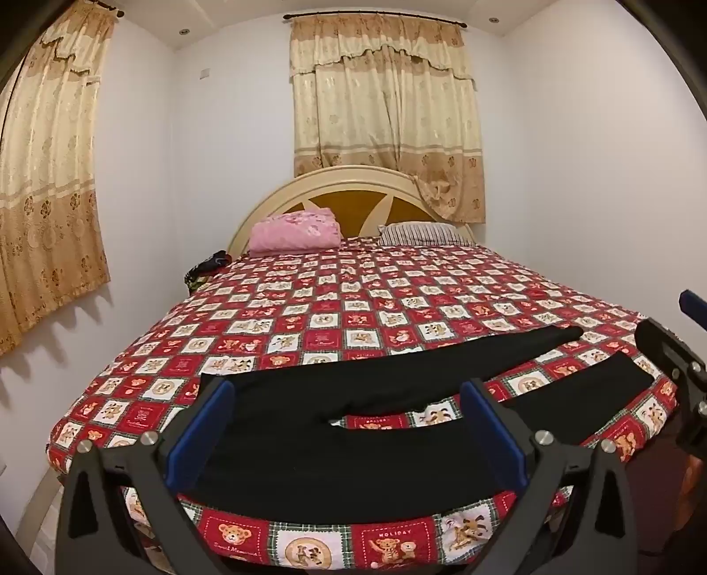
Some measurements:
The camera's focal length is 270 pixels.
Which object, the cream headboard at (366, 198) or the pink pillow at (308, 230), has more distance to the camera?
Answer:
The cream headboard.
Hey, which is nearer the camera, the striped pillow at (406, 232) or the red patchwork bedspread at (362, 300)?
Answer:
The red patchwork bedspread.
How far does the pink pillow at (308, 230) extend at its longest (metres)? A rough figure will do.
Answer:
0.53 m.
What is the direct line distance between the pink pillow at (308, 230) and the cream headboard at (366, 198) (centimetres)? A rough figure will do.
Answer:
52 cm.
